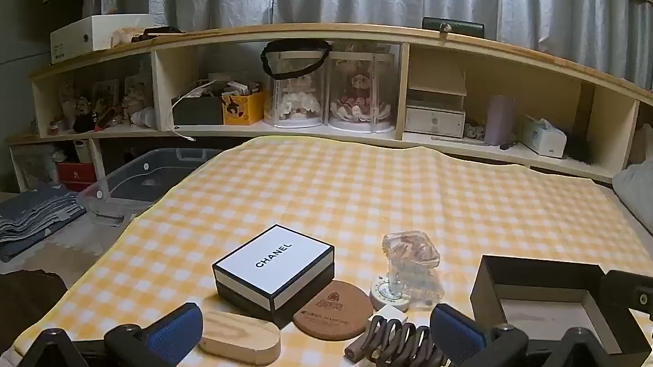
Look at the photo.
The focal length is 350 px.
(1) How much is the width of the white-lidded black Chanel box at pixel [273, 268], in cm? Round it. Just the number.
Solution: 13
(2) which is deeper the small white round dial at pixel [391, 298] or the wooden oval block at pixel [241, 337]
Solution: small white round dial
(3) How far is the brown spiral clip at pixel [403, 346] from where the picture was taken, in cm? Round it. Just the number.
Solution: 31
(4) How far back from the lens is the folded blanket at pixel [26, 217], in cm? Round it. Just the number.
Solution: 86
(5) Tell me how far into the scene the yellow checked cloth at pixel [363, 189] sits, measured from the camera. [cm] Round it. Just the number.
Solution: 66
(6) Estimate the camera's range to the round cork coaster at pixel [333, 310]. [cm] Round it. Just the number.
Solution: 40
